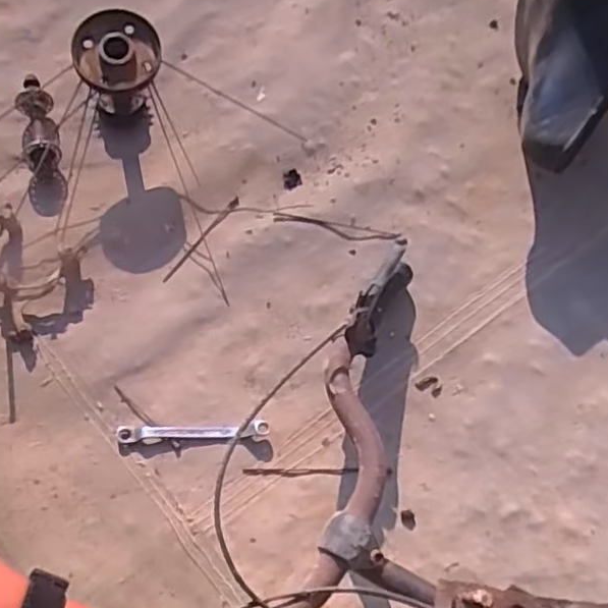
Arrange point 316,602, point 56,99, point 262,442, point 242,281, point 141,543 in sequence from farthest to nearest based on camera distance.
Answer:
1. point 56,99
2. point 242,281
3. point 262,442
4. point 141,543
5. point 316,602

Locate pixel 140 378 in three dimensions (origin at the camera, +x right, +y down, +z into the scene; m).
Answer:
(-0.158, 0.071, 0.617)

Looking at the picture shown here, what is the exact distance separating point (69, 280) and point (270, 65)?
33.3cm

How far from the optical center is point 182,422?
0.598 meters

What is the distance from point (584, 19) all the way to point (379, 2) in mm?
252

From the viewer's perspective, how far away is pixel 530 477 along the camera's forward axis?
24.24 inches

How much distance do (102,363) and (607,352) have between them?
482 mm

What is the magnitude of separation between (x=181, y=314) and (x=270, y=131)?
232mm

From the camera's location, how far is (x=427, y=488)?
1.989 feet

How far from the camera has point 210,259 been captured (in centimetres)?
68.1

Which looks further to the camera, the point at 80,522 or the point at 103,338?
the point at 103,338

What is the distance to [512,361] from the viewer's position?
67.0 cm

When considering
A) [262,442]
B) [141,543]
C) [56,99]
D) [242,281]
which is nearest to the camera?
[141,543]

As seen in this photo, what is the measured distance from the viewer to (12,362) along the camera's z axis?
0.610 m

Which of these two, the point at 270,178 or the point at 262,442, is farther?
the point at 270,178

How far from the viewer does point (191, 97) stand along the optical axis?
2.526ft

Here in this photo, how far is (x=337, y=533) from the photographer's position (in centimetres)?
47.7

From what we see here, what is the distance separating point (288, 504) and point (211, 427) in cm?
10.0

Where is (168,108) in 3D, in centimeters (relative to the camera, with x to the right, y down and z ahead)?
(-15.4, -21.4, 76.1)

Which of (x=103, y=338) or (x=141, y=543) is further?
(x=103, y=338)

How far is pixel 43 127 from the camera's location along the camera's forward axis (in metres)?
0.728

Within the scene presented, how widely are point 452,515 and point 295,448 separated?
0.150 metres

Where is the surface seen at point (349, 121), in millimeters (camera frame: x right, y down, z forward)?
(43, -192, 771)
